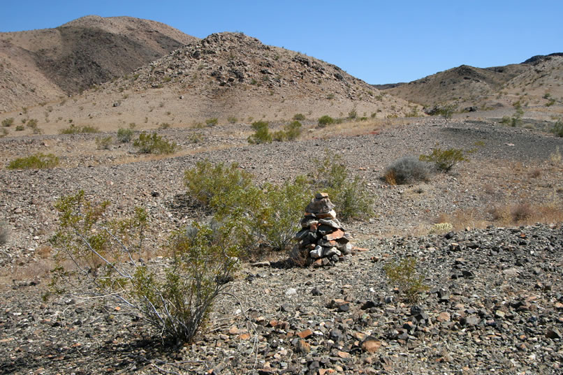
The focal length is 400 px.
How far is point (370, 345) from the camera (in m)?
3.747
